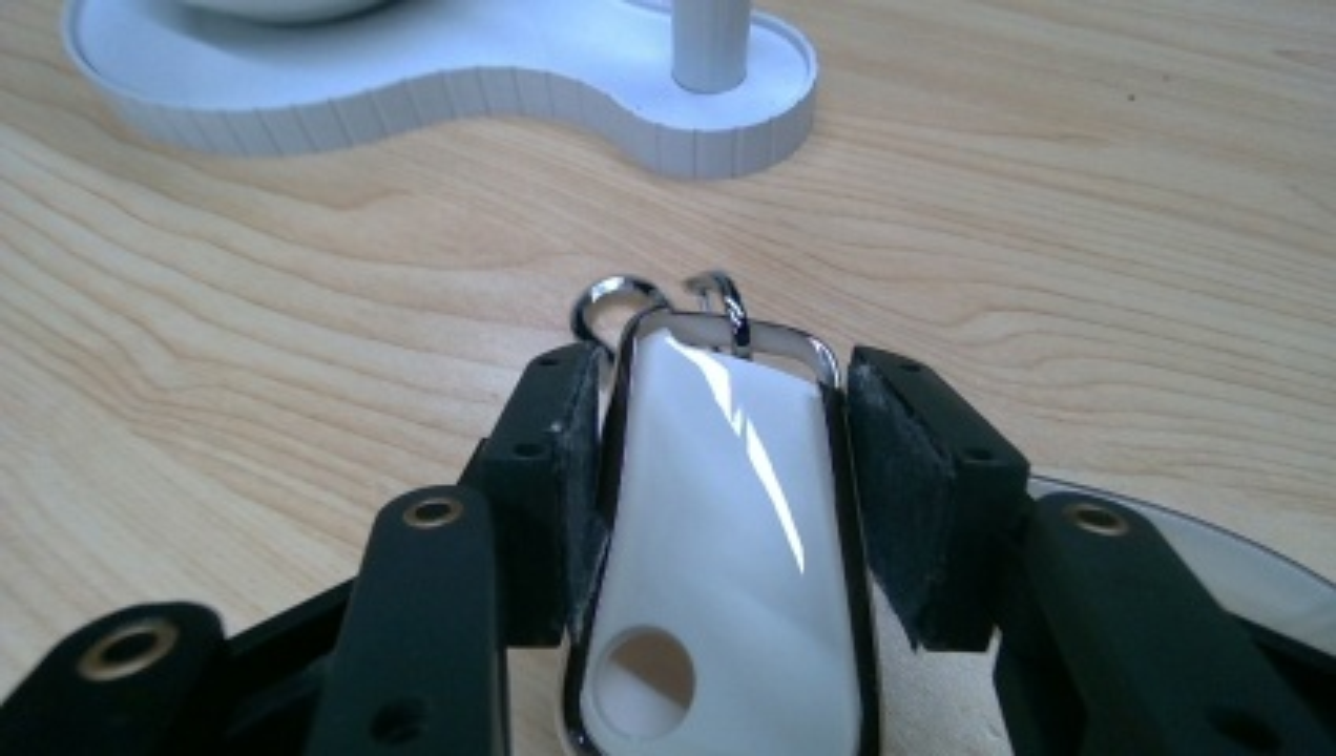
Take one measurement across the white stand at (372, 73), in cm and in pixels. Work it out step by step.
Physical span ~ 21.7 cm
Edges: (72, 59), (814, 96)
Apparent span = sqrt((814 - 72)**2 + (96 - 59)**2) = 743 px
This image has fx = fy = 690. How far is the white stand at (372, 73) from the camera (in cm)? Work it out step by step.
Distance = focal length * physical span / apparent span = 690 * 21.7 / 743 = 20.2 cm
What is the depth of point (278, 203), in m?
0.185
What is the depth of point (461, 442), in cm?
14.1
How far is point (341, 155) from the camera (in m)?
0.194
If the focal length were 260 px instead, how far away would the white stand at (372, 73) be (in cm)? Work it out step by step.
Distance = focal length * physical span / apparent span = 260 * 21.7 / 743 = 7.6 cm
